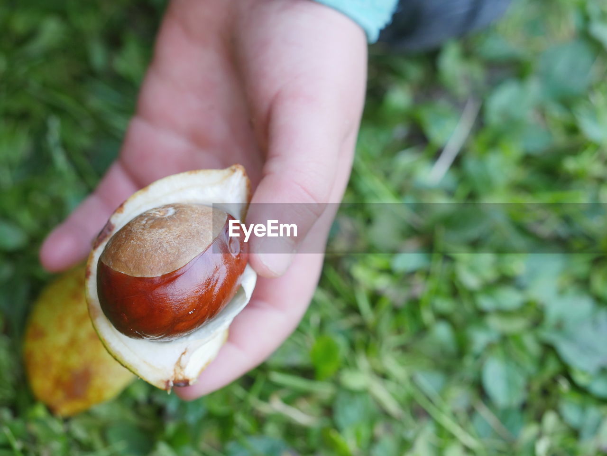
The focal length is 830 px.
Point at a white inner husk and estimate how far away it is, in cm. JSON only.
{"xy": [214, 329], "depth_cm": 18.5}
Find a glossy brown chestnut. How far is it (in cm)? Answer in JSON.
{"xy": [170, 270], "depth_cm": 17.2}
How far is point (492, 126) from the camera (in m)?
0.272
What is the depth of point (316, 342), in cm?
23.3
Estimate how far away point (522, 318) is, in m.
0.249
